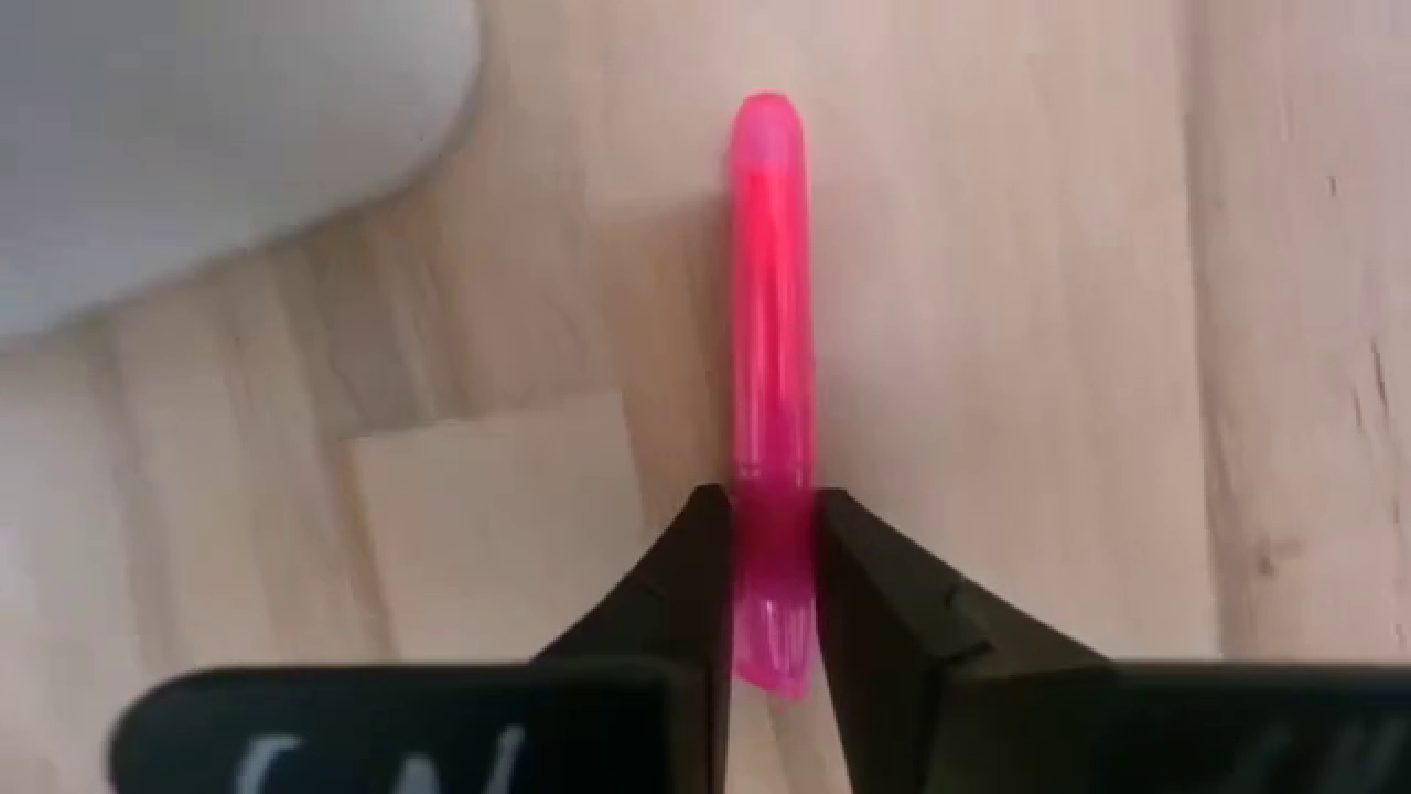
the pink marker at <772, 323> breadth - 1.1 cm
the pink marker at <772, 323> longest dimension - 8.6 cm
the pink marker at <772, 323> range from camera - 9.9 cm
